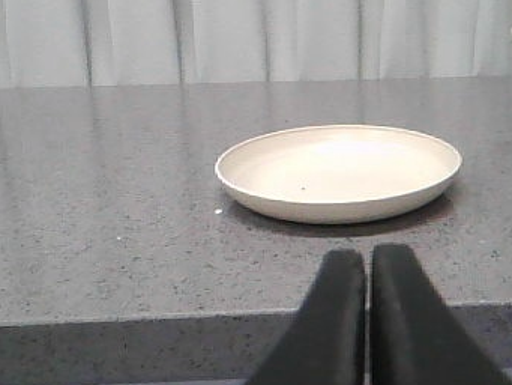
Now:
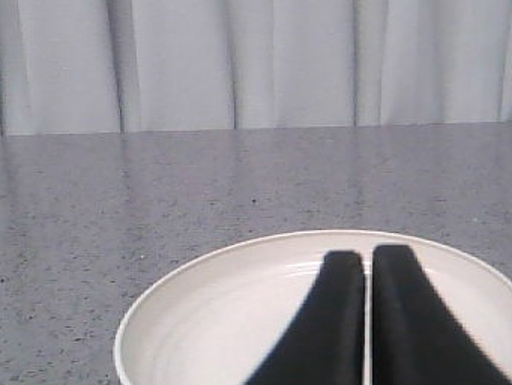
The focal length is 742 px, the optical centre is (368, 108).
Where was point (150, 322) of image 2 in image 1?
[232, 165]
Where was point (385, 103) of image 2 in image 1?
[382, 61]
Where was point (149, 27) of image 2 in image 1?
[203, 3]
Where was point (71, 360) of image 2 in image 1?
[183, 190]
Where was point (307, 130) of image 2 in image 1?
[322, 81]
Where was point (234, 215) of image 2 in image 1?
[274, 128]
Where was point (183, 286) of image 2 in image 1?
[249, 151]
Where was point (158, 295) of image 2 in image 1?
[235, 153]
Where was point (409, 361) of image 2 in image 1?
on the gripper
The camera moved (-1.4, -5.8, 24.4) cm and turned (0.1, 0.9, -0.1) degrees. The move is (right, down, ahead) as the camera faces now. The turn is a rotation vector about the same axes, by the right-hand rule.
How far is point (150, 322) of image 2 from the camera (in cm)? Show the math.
Match in image 1: (232, 165)
Lens distortion: small
Corrected for the turn = (232, 165) rotated by (-0.1, -0.9, 0.1) degrees = (220, 166)
Disparity in y = 166 - 322 = -156 px
Pixels from centre = 166 - 108 = 58 px
Depth = (focal length * move down - pixels from centre * move ahead) / disparity = (742 * (-5.8) - 58 * 24.4) / (-156) = (-4303.6 - 1415.2) / (-156) = -5718.8 / (-156) = 36.7 cm
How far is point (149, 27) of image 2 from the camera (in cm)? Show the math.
Match in image 1: (203, 3)
Lens distortion: small
Corrected for the turn = (203, 3) rotated by (-0.1, -0.9, 0.1) degrees = (191, 4)
Disparity in x = 191 - 149 = 42 px
Pixels from centre = 191 - 368 = -177 px
Depth = (focal length * move right - pixels from centre * move ahead) / disparity = (742 * (-1.4) - (-177) * 24.4) / 42 = (-1038.8 - (-4318.8)) / 42 = 3280 / 42 = 78.1 cm
